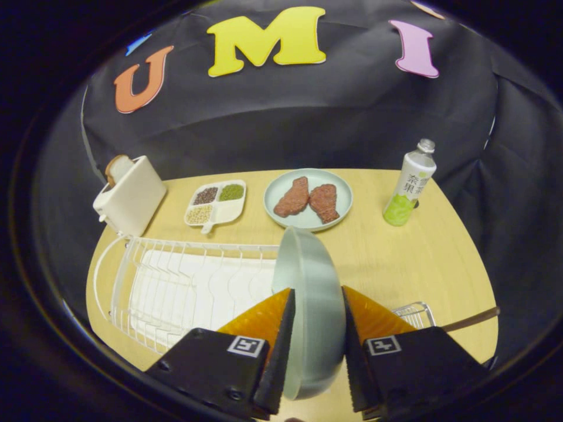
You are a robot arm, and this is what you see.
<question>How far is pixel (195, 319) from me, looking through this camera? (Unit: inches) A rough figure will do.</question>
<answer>Pixel (195, 319) is at a depth of 10 inches.</answer>
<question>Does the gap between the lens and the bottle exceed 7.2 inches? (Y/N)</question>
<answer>Y</answer>
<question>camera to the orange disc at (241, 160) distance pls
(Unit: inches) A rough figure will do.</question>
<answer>The camera can't see the orange disc from here.</answer>
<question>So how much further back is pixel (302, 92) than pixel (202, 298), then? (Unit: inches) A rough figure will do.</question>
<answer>Pixel (302, 92) is more remote from the camera than pixel (202, 298) by 7 inches.</answer>
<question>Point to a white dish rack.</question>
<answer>(170, 286)</answer>
